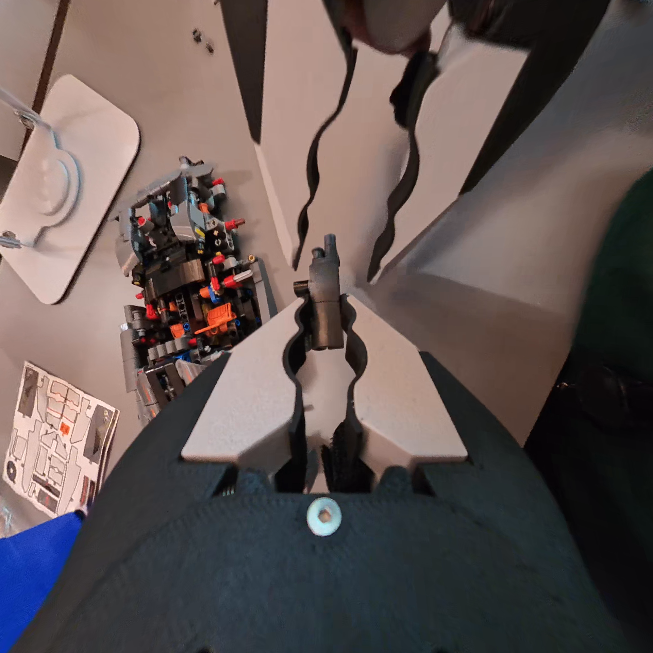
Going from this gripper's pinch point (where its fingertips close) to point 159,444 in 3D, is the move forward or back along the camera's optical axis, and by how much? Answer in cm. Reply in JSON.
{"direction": "back", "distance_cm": 8.6}

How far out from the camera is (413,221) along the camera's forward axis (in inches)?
4.57

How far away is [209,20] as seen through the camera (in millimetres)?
253

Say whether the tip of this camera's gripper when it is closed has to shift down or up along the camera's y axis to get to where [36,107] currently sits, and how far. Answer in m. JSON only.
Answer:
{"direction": "up", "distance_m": 0.250}

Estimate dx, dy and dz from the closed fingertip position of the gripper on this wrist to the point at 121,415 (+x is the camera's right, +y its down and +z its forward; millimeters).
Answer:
(-206, 105, 124)

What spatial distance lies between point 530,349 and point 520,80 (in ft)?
0.469

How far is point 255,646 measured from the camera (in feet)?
0.120

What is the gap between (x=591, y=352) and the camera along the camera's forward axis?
0.498 ft

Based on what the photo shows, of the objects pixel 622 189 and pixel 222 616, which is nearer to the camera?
pixel 222 616

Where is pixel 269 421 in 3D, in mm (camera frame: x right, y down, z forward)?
(-15, 25, 71)

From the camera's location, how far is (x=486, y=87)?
8.1 centimetres

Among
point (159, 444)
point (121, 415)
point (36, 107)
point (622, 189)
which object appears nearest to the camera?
point (159, 444)

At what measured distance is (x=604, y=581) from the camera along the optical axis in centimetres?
15.3

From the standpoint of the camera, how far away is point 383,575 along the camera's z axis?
0.139 ft

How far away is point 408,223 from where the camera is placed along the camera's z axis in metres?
0.117

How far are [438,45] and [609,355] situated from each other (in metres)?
0.225

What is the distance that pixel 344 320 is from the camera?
0.126 m

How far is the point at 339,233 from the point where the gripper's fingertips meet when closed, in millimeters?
82

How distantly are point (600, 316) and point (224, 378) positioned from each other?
0.191 meters

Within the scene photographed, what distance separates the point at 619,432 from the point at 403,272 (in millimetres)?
140

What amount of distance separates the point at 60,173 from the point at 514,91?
41.7 cm

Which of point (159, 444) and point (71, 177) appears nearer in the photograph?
point (159, 444)

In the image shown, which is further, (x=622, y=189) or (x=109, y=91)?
(x=109, y=91)

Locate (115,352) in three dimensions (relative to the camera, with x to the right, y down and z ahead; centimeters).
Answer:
(-21.5, 2.6, 28.0)

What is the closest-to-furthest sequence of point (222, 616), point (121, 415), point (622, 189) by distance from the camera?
point (222, 616) → point (622, 189) → point (121, 415)

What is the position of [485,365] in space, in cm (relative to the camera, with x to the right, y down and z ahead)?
(10.3, 2.5, 17.7)

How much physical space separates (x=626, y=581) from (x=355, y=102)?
337 millimetres
